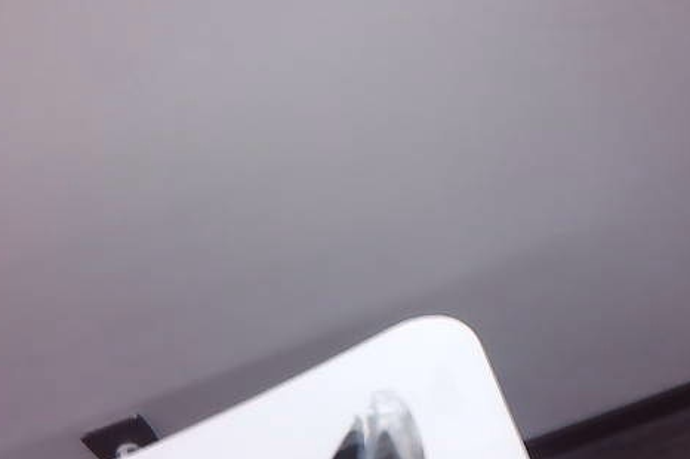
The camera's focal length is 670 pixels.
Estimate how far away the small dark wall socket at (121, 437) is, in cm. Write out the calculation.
Physical size ≈ 9.2 cm
Edges: (90, 450), (150, 427)
Size in pixels = sqrt((150 - 90)^2 + (450 - 427)^2) = 64 px
Depth = focal length * physical size / size in pixels = 670 * 9.2 / 64 = 96.3 cm
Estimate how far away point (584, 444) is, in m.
1.213
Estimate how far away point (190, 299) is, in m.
0.883
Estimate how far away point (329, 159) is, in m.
0.815
